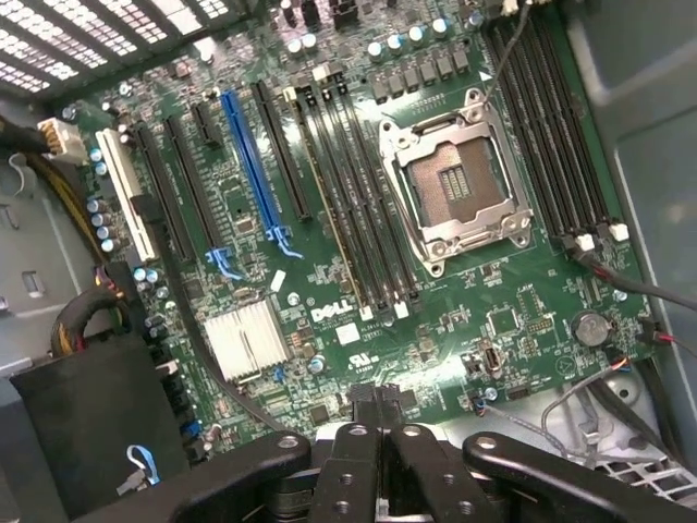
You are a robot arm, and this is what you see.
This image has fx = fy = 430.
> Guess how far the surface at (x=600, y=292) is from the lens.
27 cm.
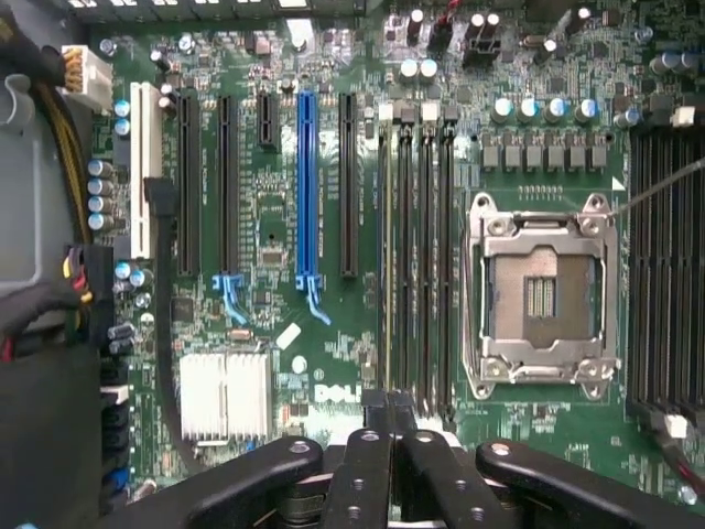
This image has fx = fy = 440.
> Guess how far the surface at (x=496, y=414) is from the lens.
22 cm.
